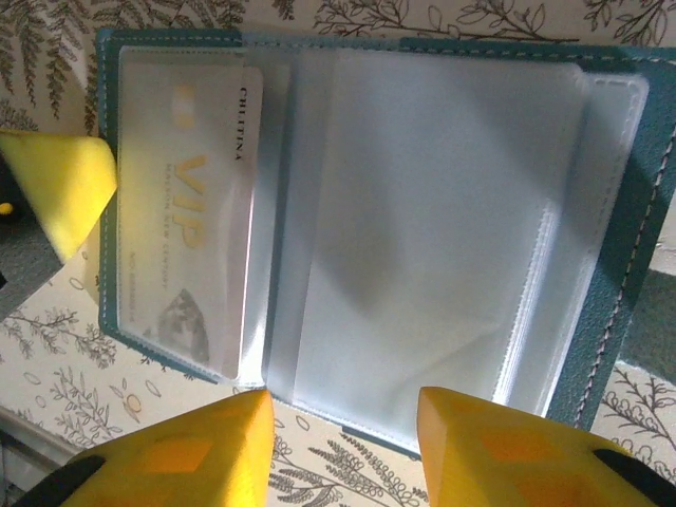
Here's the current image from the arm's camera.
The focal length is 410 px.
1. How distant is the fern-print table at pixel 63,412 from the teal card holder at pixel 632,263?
0.217 meters
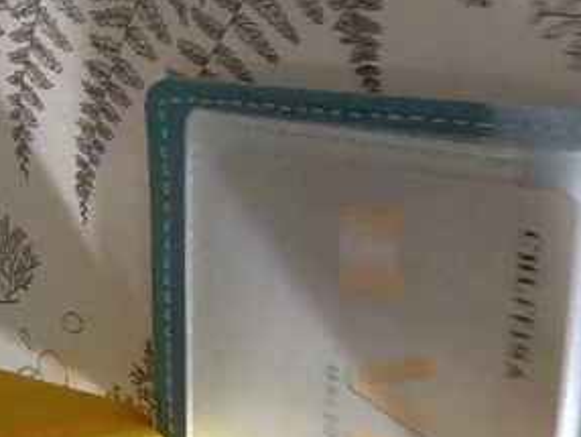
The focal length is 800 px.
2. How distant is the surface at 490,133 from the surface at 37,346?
0.112 meters
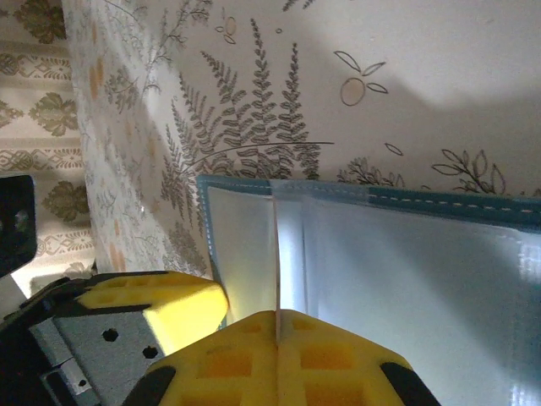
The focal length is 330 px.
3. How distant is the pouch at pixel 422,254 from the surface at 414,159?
0.024 meters
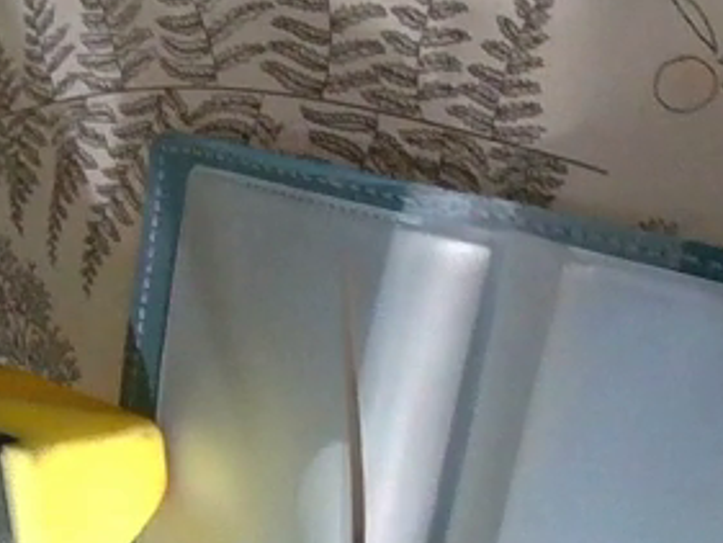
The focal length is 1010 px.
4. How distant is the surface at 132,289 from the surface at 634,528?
0.103 meters
